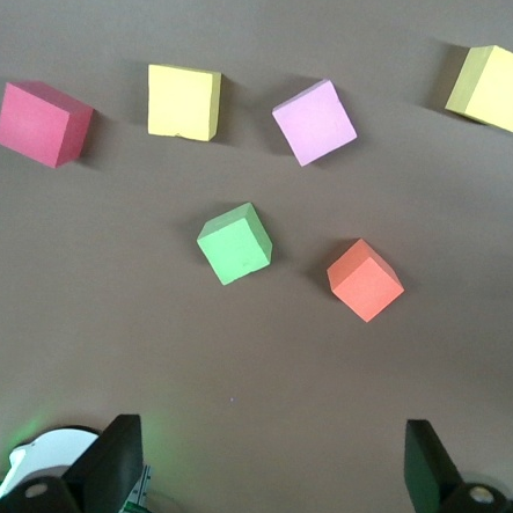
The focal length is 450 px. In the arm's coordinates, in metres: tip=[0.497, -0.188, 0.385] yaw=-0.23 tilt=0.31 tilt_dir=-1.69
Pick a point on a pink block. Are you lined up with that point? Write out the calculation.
Pink block: at (42, 123)
Where the gripper would land: (280, 196)
Offset right in the image ≈ -0.225 m
Offset up in the image ≈ 0.092 m
Image right, in the arm's axes = (cos(yaw), sin(yaw)) = (cos(-0.23), sin(-0.23)) = (0.974, -0.228)
Image up, in the arm's axes = (-sin(yaw), cos(yaw)) = (0.228, 0.974)
Move = offset right × image right + offset up × image up = -0.225 × (0.974, -0.228) + 0.092 × (0.228, 0.974) = (-0.198, 0.141) m
Goal = tip + move = (0.497, -0.188) + (-0.198, 0.141) = (0.299, -0.047) m
Length of the move = √((-0.198)² + 0.141²) = 0.243 m
Lined up (within 0.02 m)? 0.243 ≥ 0.02, so no
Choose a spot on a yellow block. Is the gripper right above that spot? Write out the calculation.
Yellow block: at (498, 82)
Where the gripper would land: (280, 196)
Offset right in the image ≈ 0.213 m
Offset up in the image ≈ 0.121 m
Image right, in the arm's axes = (cos(yaw), sin(yaw)) = (cos(-0.23), sin(-0.23)) = (0.974, -0.228)
Image up, in the arm's axes = (-sin(yaw), cos(yaw)) = (0.228, 0.974)
Move = offset right × image right + offset up × image up = 0.213 × (0.974, -0.228) + 0.121 × (0.228, 0.974) = (0.235, 0.069) m
Goal = tip + move = (0.497, -0.188) + (0.235, 0.069) = (0.732, -0.119) m
Length of the move = √(0.235² + 0.069²) = 0.245 m
Lined up (within 0.02 m)? 0.245 ≥ 0.02, so no
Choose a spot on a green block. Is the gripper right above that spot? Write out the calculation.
Green block: at (235, 243)
Where the gripper would land: (280, 196)
Offset right in the image ≈ -0.049 m
Offset up in the image ≈ -0.036 m
Image right, in the arm's axes = (cos(yaw), sin(yaw)) = (cos(-0.23), sin(-0.23)) = (0.974, -0.228)
Image up, in the arm's axes = (-sin(yaw), cos(yaw)) = (0.228, 0.974)
Move = offset right × image right + offset up × image up = -0.049 × (0.974, -0.228) + (-0.036) × (0.228, 0.974) = (-0.056, -0.024) m
Goal = tip + move = (0.497, -0.188) + (-0.056, -0.024) = (0.441, -0.212) m
Length of the move = √((-0.056)² + (-0.024)²) = 0.061 m
Lined up (within 0.02 m)? 0.061 ≥ 0.02, so no
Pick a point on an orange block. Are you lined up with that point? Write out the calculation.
Orange block: at (364, 281)
Where the gripper would land: (280, 196)
Offset right in the image ≈ 0.092 m
Offset up in the image ≈ -0.086 m
Image right, in the arm's axes = (cos(yaw), sin(yaw)) = (cos(-0.23), sin(-0.23)) = (0.974, -0.228)
Image up, in the arm's axes = (-sin(yaw), cos(yaw)) = (0.228, 0.974)
Move = offset right × image right + offset up × image up = 0.092 × (0.974, -0.228) + (-0.086) × (0.228, 0.974) = (0.070, -0.105) m
Goal = tip + move = (0.497, -0.188) + (0.070, -0.105) = (0.567, -0.293) m
Length of the move = √(0.070² + (-0.105)²) = 0.126 m
Lined up (within 0.02 m)? 0.126 ≥ 0.02, so no
